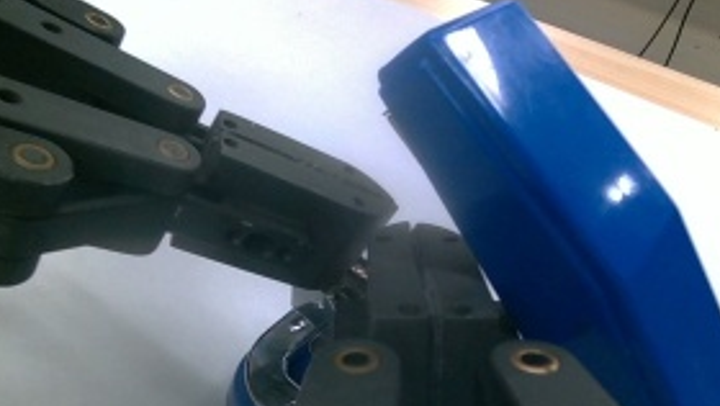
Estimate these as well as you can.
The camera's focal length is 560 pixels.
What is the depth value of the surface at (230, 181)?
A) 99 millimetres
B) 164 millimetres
A
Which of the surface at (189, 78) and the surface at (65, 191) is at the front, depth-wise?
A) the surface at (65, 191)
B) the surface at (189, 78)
A
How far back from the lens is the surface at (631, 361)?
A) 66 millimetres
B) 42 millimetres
A
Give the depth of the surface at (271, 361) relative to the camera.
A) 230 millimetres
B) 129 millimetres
B
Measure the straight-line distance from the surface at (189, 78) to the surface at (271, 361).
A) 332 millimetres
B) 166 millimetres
B
